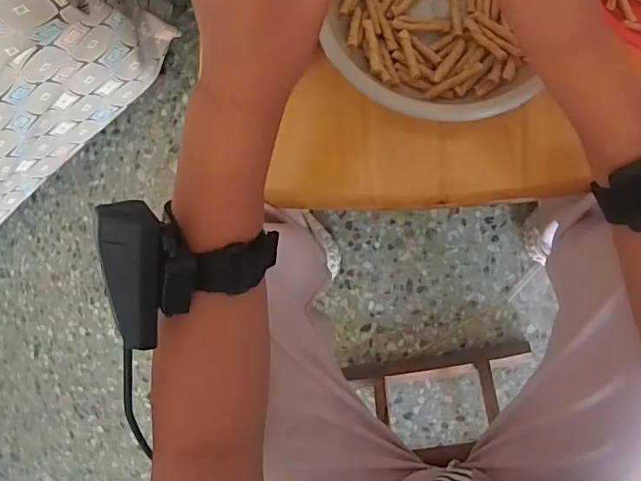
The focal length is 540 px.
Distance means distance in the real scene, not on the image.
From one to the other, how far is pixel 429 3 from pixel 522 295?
0.563 m

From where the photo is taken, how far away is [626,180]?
0.772ft

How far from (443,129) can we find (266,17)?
21.2 centimetres

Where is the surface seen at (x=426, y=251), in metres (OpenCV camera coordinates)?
(0.166, 0.018, 0.838)

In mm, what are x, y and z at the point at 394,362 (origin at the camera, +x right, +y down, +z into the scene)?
(118, 208, 882)

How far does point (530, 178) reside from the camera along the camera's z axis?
1.295 ft

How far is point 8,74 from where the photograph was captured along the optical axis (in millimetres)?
547

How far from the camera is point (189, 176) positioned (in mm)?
267

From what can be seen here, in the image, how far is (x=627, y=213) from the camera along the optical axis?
0.798 feet

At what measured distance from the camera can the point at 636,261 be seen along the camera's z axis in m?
0.251

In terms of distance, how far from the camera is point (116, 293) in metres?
0.251

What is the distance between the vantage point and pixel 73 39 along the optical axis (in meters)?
0.579

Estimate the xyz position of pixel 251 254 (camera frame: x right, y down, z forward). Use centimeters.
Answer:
(-3.7, 0.8, 28.3)

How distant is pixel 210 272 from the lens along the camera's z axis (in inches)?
10.35

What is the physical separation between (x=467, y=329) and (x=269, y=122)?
26.26 inches
